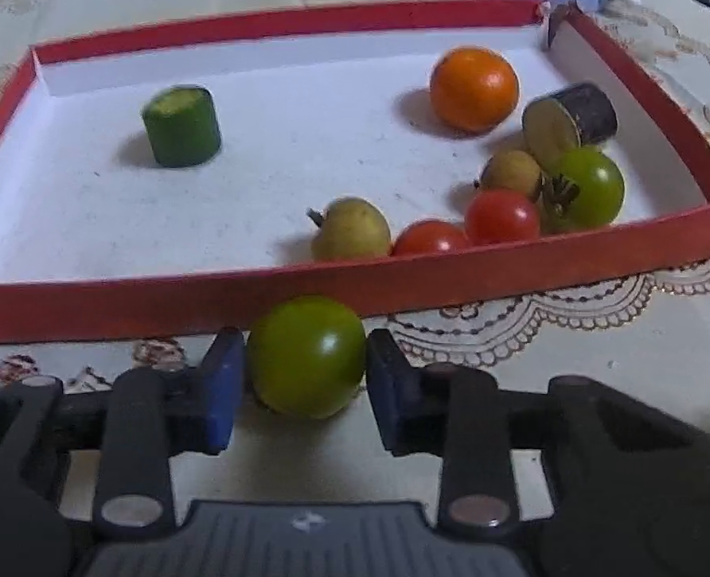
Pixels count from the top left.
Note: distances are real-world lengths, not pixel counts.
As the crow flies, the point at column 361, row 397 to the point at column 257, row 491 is 1.7 inches.
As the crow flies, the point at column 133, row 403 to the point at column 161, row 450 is 0.6 inches.
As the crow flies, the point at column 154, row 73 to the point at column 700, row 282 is 11.7 inches.
